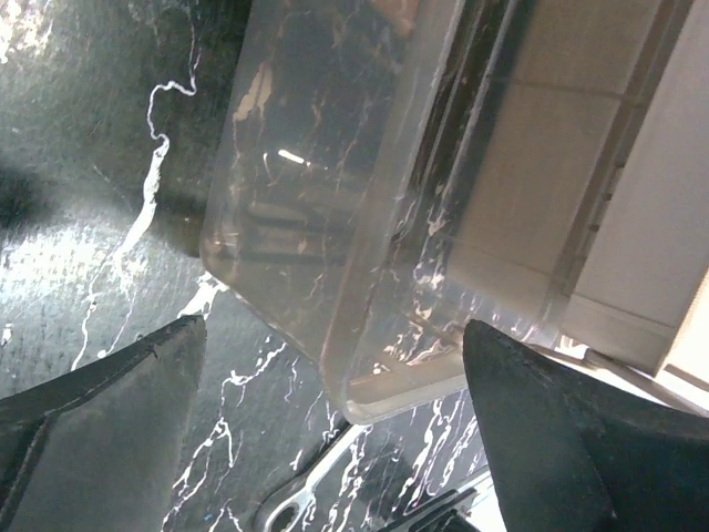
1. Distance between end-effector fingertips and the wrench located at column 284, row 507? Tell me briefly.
That's about 22.7 cm.
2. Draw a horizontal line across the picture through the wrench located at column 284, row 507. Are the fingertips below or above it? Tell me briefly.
The fingertips appear above the wrench located at column 284, row 507 in the picture.
